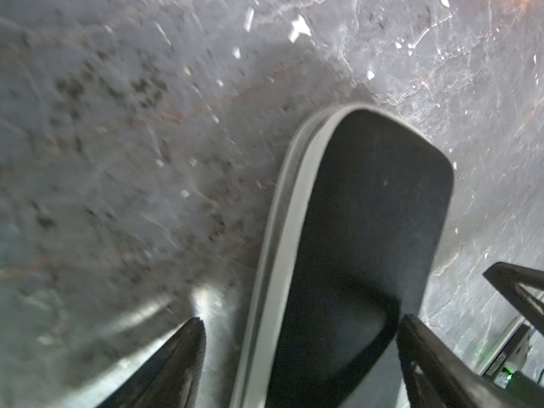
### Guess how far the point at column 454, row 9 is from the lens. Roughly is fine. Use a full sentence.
The camera sees the point at column 454, row 9 at a depth of 141 millimeters.

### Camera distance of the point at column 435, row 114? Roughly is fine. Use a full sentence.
The point at column 435, row 114 is at a depth of 154 millimeters.

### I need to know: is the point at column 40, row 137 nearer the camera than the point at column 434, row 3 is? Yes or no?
yes

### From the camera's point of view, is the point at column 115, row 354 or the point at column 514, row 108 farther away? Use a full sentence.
Of the point at column 514, row 108 and the point at column 115, row 354, the camera is farther from the point at column 514, row 108.

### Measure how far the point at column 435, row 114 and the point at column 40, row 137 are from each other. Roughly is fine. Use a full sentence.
The direct distance between the point at column 435, row 114 and the point at column 40, row 137 works out to 196 millimeters.

